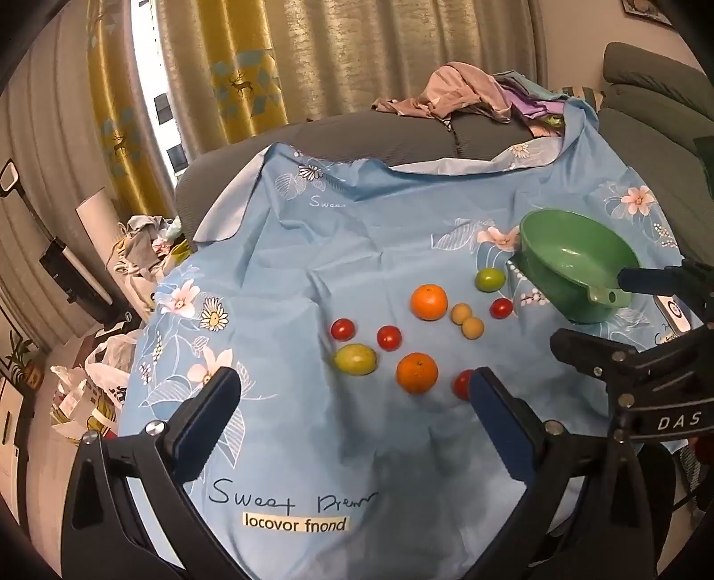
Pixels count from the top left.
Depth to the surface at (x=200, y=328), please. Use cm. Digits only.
35.7
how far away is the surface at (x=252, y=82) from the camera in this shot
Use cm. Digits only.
72.9
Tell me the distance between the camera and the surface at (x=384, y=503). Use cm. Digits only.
16.8
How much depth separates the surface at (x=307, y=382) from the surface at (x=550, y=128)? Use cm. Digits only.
29.2
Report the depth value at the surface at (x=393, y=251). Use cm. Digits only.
40.8
